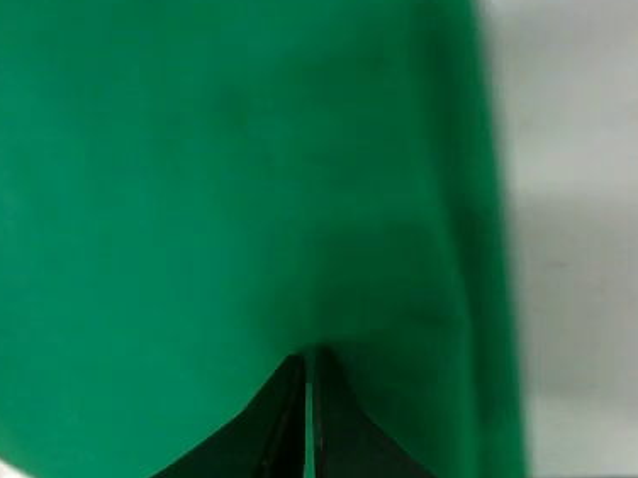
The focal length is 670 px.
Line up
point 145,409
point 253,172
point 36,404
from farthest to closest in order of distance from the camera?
point 36,404
point 145,409
point 253,172

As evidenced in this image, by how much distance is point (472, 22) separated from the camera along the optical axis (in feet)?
0.38

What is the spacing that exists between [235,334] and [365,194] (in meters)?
0.05

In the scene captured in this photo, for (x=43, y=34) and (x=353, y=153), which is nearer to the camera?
(x=353, y=153)

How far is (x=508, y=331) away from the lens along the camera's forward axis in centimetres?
13.3

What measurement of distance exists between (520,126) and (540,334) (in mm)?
43

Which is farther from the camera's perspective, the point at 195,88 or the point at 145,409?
the point at 145,409

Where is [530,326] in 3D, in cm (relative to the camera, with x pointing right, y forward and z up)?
(4.3, 13.5, -1.8)

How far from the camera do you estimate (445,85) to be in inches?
4.68

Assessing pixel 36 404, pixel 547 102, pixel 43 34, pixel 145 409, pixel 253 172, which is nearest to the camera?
pixel 547 102

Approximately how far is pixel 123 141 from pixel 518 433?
0.11m

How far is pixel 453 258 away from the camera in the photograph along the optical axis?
12.6 cm

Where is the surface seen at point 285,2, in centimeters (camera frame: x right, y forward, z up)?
(-0.6, 12.4, 4.3)

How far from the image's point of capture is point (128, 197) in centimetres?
16.6

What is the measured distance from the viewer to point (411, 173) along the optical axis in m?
0.12

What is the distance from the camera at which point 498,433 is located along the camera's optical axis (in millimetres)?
139

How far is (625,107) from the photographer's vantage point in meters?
0.11

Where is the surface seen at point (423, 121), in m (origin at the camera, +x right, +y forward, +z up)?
(0.019, 0.120, 0.021)

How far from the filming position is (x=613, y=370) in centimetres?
12.8

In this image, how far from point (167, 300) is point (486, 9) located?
10.2 centimetres

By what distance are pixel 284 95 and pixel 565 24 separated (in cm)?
5.2

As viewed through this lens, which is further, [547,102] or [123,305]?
[123,305]
